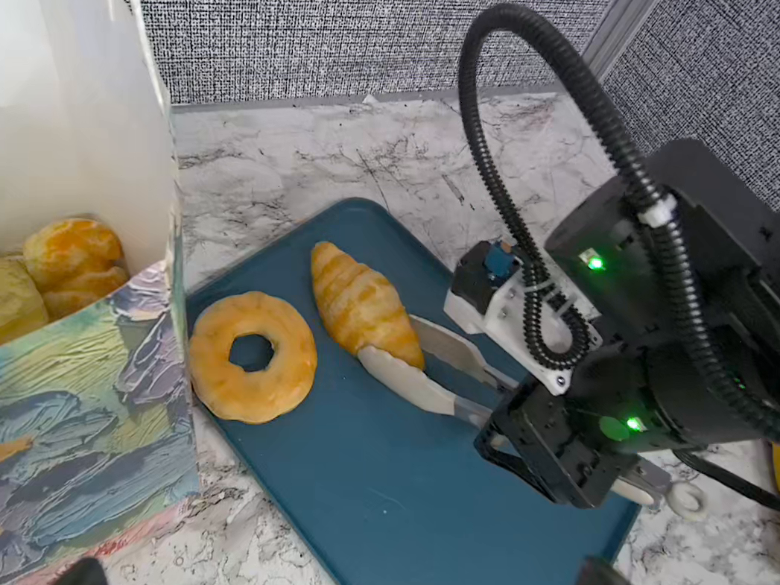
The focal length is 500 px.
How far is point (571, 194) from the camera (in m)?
0.63
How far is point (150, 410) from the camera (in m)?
0.20
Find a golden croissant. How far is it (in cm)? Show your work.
Pixel: (357, 299)
Opposite edges: (325, 327), (397, 293)
Size in the image = √((397 − 325)² + (327 − 293)²) = 80 px
Real size ≈ 6.6 cm
Depth = focal length × real size ÷ size in the image = 500 × 6.6 ÷ 80 = 41.2 cm
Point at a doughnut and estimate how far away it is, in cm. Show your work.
Pixel: (243, 396)
Opposite edges: (242, 294), (263, 422)
Size in the image = √((263 − 242)² + (422 − 294)²) = 130 px
Real size ≈ 10.0 cm
Depth = focal length × real size ÷ size in the image = 500 × 10.0 ÷ 130 = 38.5 cm
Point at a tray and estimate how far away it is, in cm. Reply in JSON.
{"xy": [451, 554], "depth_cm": 37.7}
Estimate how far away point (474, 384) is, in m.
0.45
